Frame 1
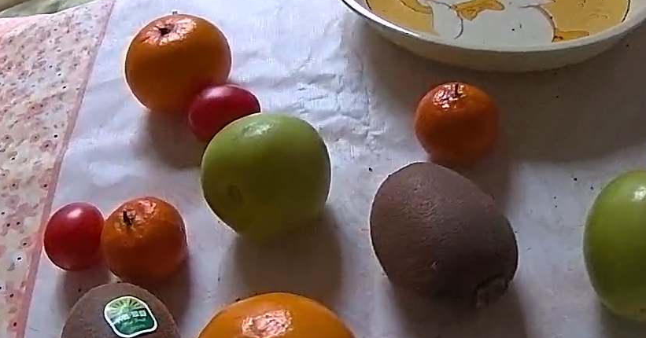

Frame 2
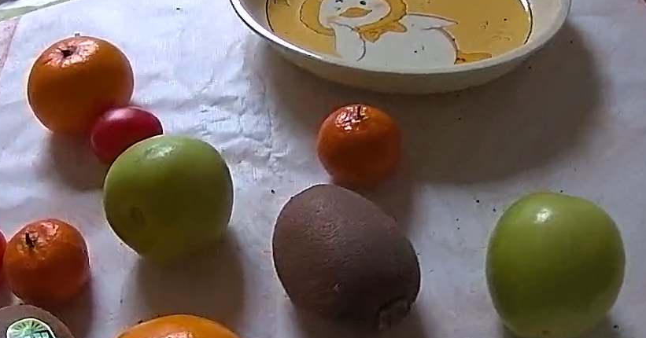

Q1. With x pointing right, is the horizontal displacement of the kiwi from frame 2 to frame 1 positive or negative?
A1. positive

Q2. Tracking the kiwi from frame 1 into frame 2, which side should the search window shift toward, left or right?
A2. left

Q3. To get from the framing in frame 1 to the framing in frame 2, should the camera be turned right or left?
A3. right

